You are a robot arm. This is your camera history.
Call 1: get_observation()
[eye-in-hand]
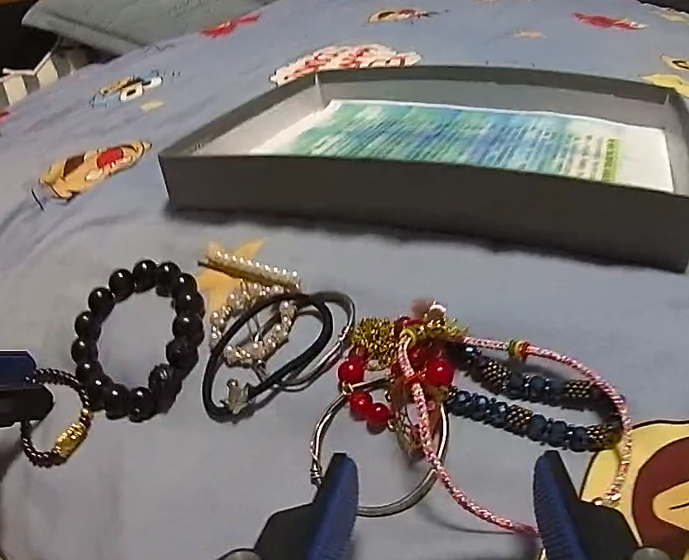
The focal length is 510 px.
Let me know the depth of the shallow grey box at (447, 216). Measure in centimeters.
Estimated at 21.8 cm.

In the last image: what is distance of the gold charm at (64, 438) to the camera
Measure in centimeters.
The gold charm at (64, 438) sits about 19.2 cm away.

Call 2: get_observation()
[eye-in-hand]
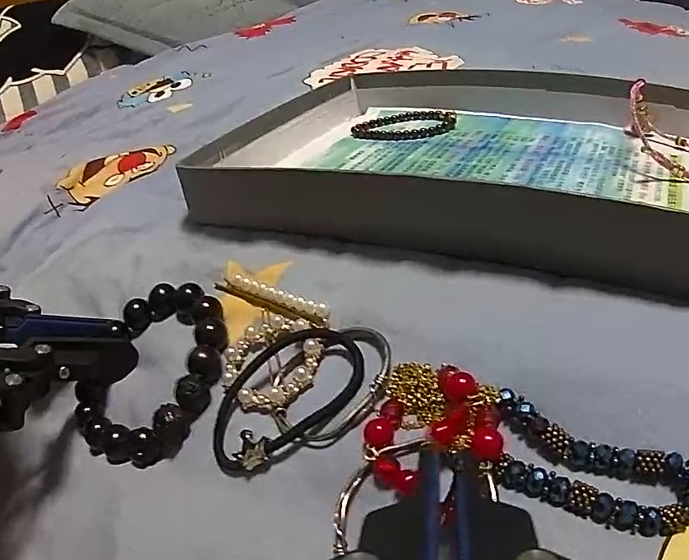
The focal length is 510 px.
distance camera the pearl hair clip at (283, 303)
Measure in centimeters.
I'd estimate 20.6 cm.

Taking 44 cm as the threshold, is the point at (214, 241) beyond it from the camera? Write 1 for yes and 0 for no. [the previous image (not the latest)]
0

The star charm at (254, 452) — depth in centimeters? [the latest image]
Looks like 15.9 cm.

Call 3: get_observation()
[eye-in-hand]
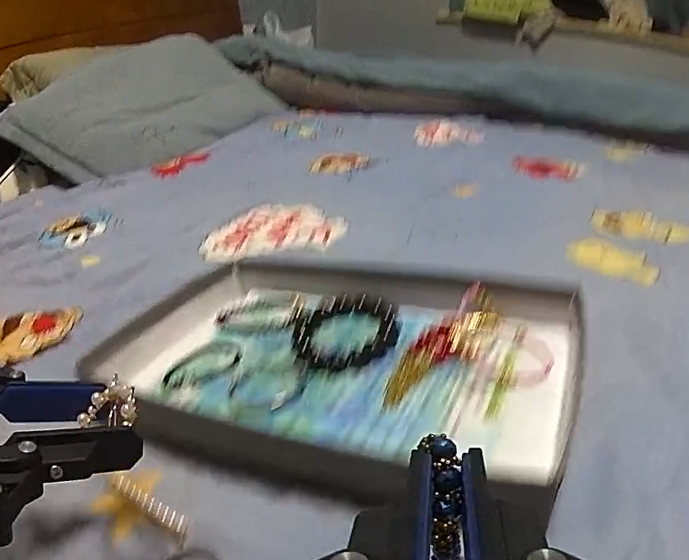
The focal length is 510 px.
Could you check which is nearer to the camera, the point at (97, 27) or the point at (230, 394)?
The nearer one is the point at (230, 394).

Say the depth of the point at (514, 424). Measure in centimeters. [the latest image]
Approximately 25.0 cm.

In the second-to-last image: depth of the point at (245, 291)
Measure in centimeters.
22.1 cm from the camera.

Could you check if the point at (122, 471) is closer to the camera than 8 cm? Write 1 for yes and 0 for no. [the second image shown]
0

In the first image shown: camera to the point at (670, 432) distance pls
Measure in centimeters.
Roughly 13.1 cm.

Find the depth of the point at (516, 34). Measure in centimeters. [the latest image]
204.1 cm.

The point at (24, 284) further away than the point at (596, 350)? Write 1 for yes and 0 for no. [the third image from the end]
1

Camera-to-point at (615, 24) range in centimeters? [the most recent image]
Roughly 187.2 cm from the viewpoint.

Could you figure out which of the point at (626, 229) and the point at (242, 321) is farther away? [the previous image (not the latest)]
the point at (242, 321)

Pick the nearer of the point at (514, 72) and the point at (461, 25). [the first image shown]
Pretty sure it's the point at (514, 72).

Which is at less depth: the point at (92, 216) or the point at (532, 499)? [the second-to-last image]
The point at (532, 499), it seems.

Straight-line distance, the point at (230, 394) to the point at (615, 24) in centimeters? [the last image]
About 237.9 cm apart.

